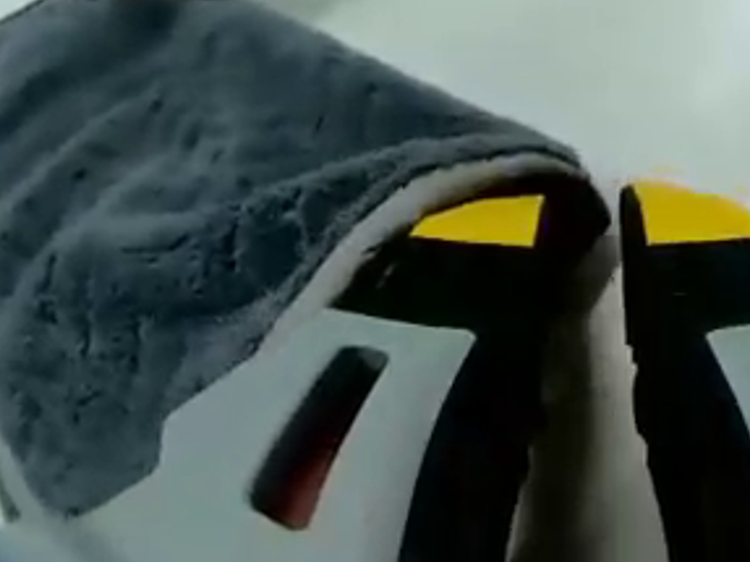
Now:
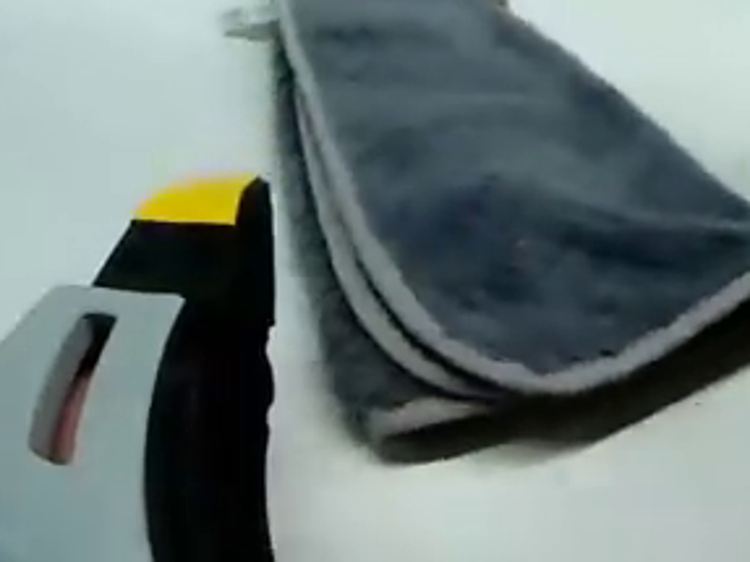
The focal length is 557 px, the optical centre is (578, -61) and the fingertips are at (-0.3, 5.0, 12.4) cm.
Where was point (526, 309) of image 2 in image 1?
[112, 449]
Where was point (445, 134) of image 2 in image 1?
[36, 218]
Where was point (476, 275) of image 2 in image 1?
[67, 419]
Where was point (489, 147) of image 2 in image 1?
[68, 211]
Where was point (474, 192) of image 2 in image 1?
[40, 292]
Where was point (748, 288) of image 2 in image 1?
[345, 272]
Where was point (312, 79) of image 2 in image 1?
out of view
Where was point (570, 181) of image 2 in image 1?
[156, 214]
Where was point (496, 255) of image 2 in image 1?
[78, 378]
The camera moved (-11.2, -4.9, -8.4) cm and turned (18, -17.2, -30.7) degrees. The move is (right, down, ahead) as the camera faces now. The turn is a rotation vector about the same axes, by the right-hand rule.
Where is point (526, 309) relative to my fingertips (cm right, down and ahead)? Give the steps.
Match in image 1: (112, 449)
Lens distortion: too large to triangulate
Depth by eye ~ 13.3 cm
Right of the camera ~ -1.5 cm
Down from the camera ~ 10.6 cm
Offset = (right, down, depth) - fingertips = (-1.5, 10.6, 13.3) - (-0.3, 5.0, 12.4) = (-1.2, 5.6, 0.9) cm
Is that point where the fingertips would close? no
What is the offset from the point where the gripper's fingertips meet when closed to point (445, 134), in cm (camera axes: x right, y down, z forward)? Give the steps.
Match in image 1: (36, 218)
Lens distortion: too large to triangulate
Depth by eye ~ 20.9 cm
Right of the camera ~ -5.3 cm
Down from the camera ~ 7.8 cm
Offset = (right, down, depth) - fingertips = (-5.3, 7.8, 20.9) - (-0.3, 5.0, 12.4) = (-5.0, 2.8, 8.5) cm
Is that point where the fingertips would close? no
